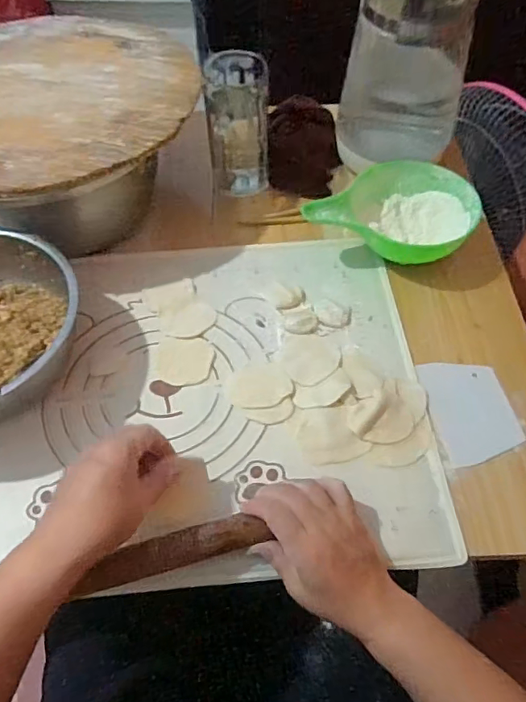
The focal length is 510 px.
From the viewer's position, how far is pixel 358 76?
68.5 cm

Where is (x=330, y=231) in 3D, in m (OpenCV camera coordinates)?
(0.084, -0.144, 0.658)

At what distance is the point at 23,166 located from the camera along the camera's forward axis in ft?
1.74

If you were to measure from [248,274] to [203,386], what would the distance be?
162mm

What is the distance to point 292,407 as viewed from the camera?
49.7cm

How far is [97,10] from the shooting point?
5.485 feet

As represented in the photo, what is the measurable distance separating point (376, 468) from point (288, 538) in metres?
0.13

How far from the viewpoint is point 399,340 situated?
21.80 inches

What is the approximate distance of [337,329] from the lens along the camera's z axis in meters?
0.56

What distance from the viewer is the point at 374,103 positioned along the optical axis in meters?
0.71

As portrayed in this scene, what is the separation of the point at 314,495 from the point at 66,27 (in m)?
0.69

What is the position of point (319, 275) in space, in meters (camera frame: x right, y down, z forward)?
(0.067, -0.085, 0.619)

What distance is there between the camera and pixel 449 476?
1.504 feet

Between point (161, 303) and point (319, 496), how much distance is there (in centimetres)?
30.3

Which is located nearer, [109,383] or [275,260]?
[109,383]

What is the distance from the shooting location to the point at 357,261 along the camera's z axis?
627mm

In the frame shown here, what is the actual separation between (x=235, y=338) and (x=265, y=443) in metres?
0.13

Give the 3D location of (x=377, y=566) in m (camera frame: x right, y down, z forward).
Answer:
(0.092, 0.174, 0.389)

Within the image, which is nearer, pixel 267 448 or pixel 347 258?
pixel 267 448

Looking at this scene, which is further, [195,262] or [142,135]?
[195,262]

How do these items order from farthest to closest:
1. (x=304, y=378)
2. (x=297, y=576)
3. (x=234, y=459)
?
(x=304, y=378) > (x=234, y=459) > (x=297, y=576)

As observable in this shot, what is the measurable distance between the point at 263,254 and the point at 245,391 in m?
0.20

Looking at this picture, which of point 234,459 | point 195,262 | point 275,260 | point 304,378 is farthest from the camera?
point 195,262
